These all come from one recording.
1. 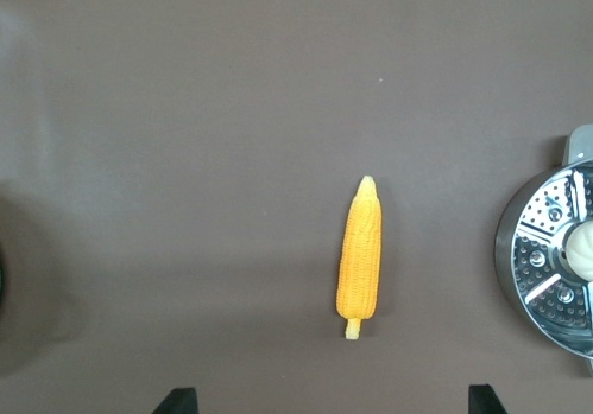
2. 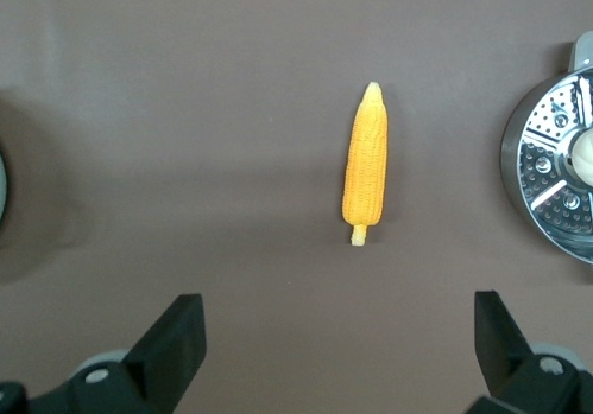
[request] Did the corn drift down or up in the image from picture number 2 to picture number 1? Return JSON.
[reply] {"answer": "down"}
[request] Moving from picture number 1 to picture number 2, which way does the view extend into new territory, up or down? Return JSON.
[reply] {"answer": "down"}
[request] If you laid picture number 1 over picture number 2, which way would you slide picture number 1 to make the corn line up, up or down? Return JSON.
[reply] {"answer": "up"}
